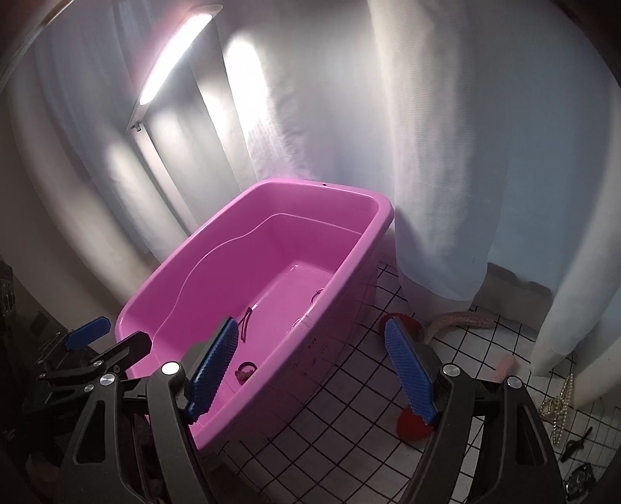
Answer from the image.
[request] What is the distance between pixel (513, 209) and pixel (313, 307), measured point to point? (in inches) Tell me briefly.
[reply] Somewhere around 10.6 inches.
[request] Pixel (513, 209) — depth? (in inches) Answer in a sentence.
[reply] I'd estimate 8.3 inches.
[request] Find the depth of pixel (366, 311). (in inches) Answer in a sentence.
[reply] I'd say 14.5 inches.
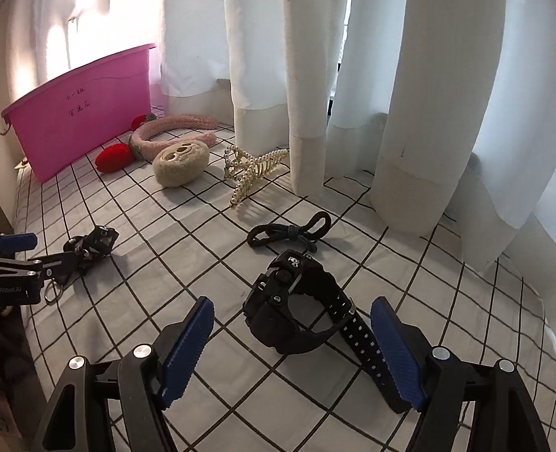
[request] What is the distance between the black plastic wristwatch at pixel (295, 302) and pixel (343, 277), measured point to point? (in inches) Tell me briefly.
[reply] Somewhere around 1.8 inches.
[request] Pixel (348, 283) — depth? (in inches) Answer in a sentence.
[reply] I'd estimate 7.7 inches.
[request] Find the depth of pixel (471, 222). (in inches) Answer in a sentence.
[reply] I'd say 8.4 inches.
